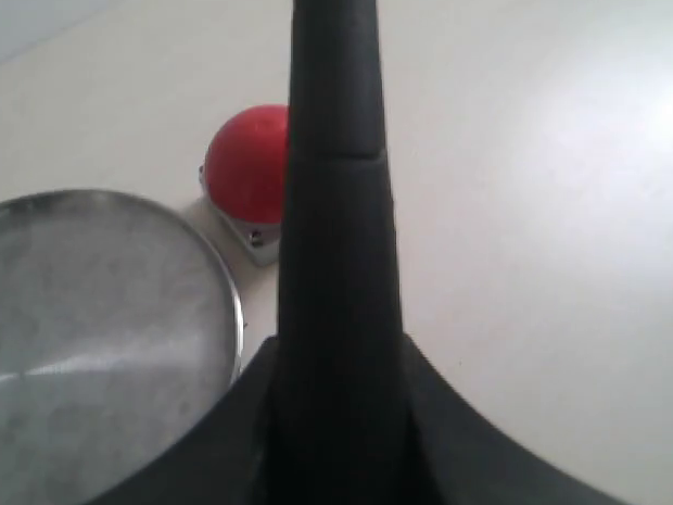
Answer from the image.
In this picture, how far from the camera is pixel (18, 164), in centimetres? 42.7cm
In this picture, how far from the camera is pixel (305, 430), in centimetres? 7.8cm
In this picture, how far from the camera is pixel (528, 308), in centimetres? 33.8cm
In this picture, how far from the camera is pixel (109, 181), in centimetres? 41.2cm
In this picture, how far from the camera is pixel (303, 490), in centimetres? 6.5cm
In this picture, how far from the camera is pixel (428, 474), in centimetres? 6.7cm
